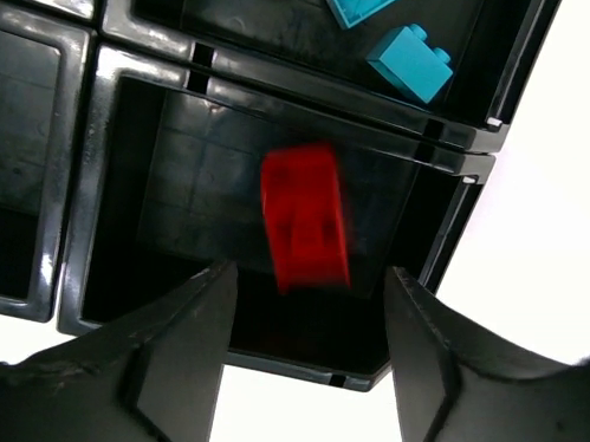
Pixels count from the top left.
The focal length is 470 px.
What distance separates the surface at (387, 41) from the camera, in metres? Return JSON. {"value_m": 0.218}
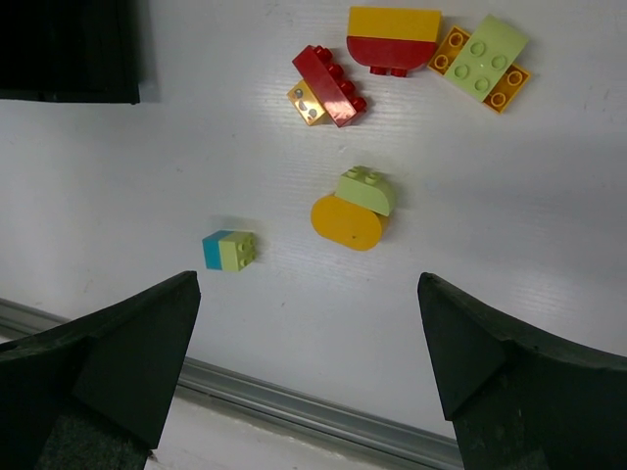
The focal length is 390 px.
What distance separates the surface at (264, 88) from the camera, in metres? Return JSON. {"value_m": 0.344}
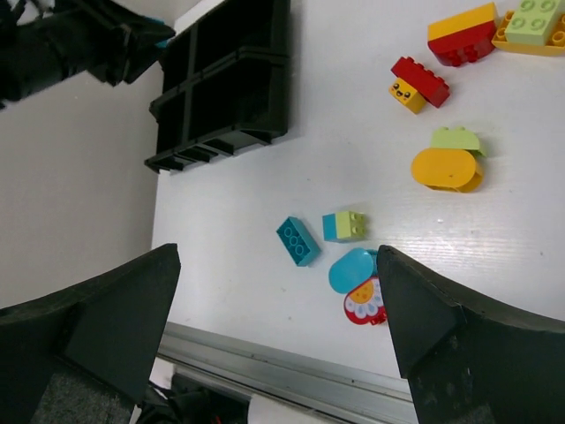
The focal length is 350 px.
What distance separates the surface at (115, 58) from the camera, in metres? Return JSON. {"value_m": 0.385}
